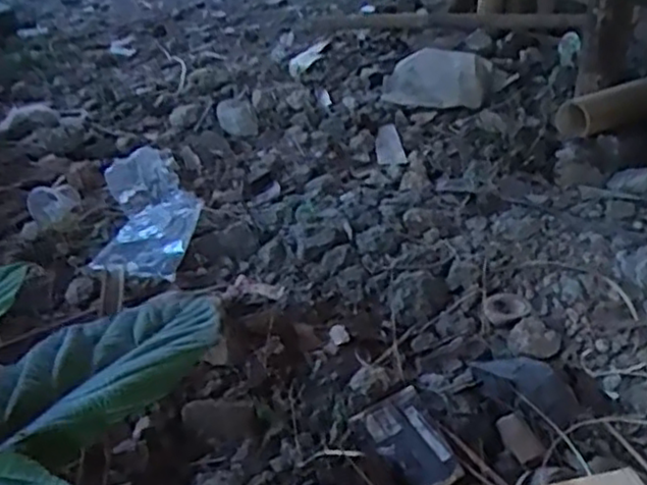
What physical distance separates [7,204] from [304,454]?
0.832 meters

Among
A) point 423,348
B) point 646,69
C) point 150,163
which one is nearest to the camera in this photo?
point 423,348

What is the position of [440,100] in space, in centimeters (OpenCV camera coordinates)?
(26.8, -32.5, 167.7)

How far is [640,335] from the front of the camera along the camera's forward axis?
3.511ft

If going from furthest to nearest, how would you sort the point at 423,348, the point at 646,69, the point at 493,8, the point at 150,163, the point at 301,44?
the point at 301,44, the point at 493,8, the point at 646,69, the point at 150,163, the point at 423,348

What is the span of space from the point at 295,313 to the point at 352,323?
0.090m

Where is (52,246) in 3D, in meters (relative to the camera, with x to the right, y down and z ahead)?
(-0.475, 0.006, 1.277)

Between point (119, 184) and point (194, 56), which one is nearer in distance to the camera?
point (119, 184)

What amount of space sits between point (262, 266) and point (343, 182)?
29.5cm

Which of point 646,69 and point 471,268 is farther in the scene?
point 646,69

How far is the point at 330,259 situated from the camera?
121.2 centimetres

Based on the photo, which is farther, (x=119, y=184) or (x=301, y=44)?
(x=301, y=44)

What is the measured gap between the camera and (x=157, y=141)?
65.61 inches

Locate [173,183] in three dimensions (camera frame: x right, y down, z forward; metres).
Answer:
(-0.304, -0.119, 1.482)

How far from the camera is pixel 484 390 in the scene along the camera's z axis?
0.979m

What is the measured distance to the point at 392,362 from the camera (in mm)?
1037

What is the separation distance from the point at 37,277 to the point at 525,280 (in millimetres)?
784

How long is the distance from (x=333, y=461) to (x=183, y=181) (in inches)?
33.00

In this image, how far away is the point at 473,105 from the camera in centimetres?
163.0

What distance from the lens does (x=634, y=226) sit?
4.146 feet

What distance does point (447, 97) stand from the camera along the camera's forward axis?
1.671 m

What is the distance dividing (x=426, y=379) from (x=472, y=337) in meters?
0.106

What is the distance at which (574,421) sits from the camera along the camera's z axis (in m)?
0.951
